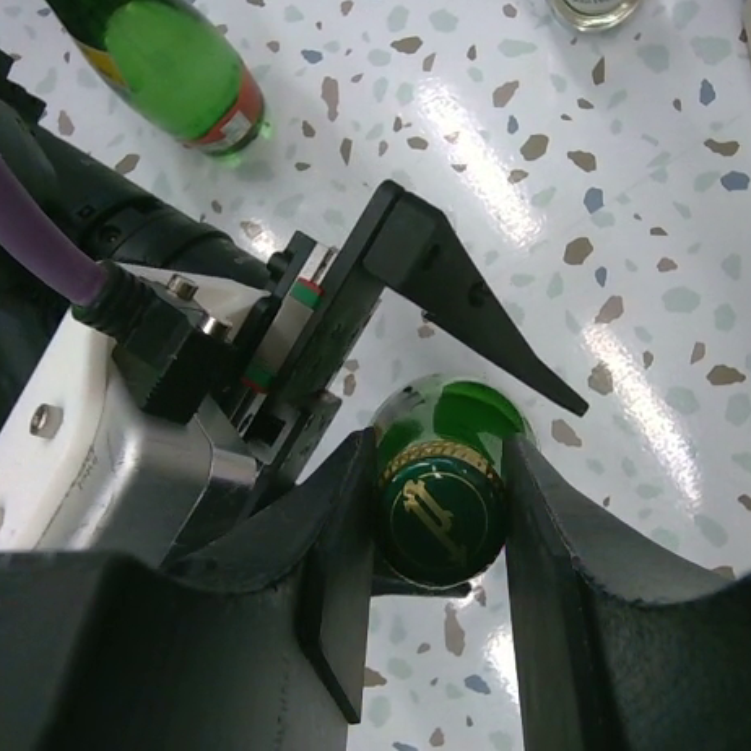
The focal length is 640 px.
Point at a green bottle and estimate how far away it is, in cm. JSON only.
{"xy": [150, 44], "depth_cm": 32.5}
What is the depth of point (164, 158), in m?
0.438
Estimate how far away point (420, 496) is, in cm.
10.3
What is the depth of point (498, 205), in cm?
39.5
